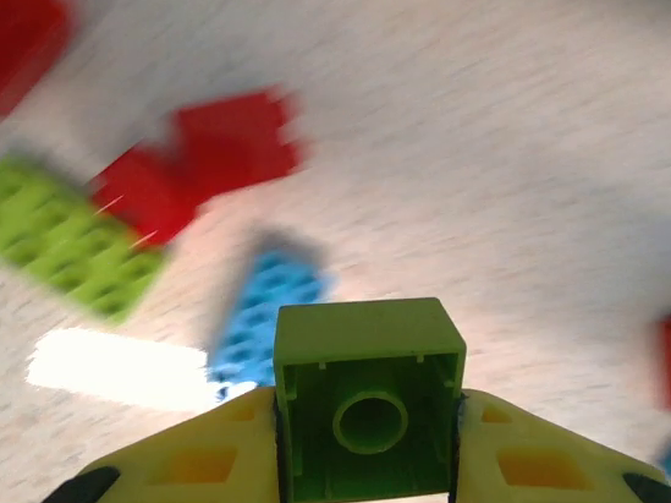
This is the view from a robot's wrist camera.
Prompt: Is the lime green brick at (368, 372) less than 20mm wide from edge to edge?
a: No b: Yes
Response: a: No

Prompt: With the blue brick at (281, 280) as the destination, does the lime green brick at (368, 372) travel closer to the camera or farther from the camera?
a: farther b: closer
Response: a: farther

